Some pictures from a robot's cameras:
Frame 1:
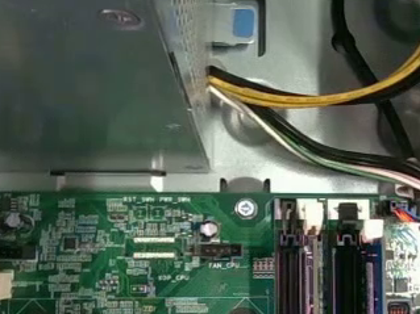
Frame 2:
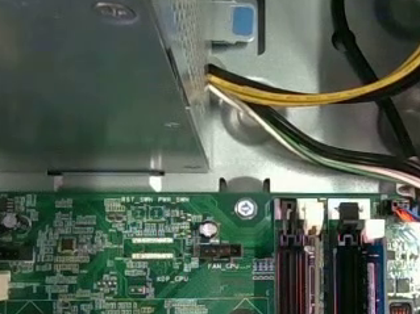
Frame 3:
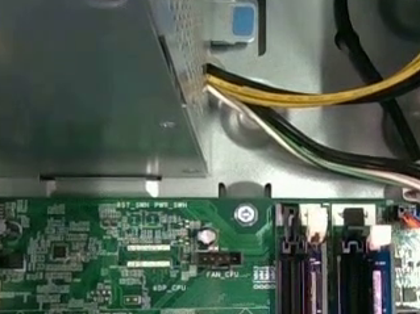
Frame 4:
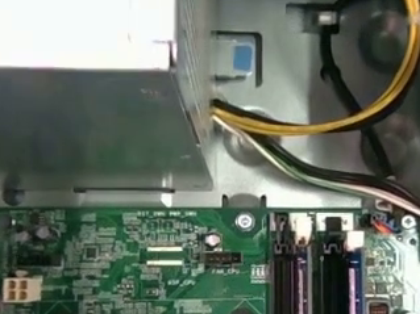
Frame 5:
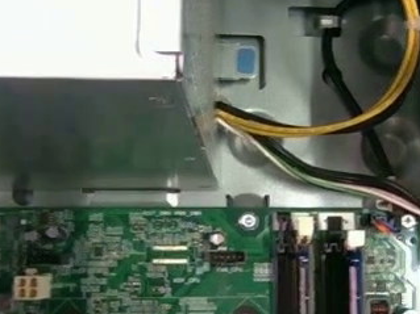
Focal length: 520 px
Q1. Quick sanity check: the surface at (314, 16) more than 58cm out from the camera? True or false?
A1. false

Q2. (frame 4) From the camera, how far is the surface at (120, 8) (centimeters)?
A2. 9.4cm

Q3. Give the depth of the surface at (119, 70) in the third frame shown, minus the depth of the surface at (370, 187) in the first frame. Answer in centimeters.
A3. -10.9cm

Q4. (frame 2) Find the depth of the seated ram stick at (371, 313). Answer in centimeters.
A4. 16.7cm

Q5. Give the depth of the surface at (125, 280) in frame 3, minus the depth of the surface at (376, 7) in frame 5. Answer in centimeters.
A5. -7.3cm

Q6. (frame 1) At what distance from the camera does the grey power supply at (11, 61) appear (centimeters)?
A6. 9.5cm

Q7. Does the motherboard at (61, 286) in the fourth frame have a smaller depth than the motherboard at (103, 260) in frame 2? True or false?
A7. false

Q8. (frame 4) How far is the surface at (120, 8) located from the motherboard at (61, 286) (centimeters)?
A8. 16.0cm

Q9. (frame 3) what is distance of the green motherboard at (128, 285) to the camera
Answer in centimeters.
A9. 18.5cm

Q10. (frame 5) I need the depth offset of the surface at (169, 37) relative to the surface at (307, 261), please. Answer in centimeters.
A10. -12.2cm

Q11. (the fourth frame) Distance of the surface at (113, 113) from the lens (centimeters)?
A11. 11.8cm

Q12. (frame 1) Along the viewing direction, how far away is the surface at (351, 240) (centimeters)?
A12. 18.1cm

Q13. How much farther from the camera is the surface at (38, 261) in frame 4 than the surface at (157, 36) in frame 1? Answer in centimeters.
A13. 14.5cm

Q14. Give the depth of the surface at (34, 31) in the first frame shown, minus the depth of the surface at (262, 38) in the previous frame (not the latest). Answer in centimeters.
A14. -17.1cm

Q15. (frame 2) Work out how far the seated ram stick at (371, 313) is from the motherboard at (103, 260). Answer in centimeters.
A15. 9.9cm

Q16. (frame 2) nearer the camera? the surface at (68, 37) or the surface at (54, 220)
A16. the surface at (68, 37)

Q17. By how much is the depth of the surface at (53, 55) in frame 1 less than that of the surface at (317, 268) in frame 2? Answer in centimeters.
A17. 9.3cm

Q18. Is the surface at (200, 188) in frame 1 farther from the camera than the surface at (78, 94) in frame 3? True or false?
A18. true

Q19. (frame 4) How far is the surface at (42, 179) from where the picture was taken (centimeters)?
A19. 21.0cm

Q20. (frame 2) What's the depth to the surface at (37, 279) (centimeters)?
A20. 19.5cm

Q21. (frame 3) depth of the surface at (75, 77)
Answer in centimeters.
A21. 9.6cm

